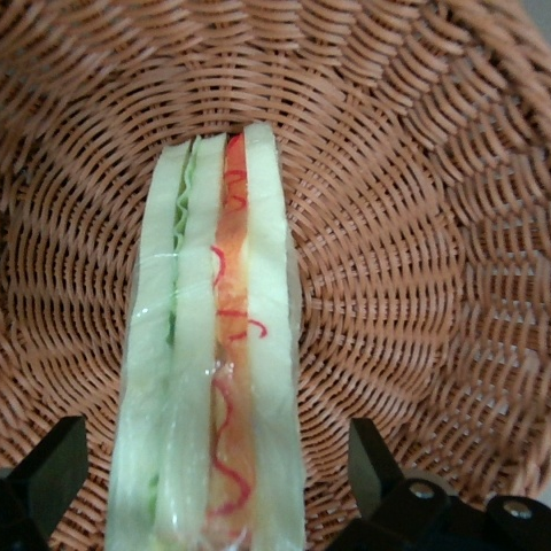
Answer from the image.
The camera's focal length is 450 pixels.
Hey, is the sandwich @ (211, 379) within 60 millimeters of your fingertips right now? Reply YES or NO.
YES.
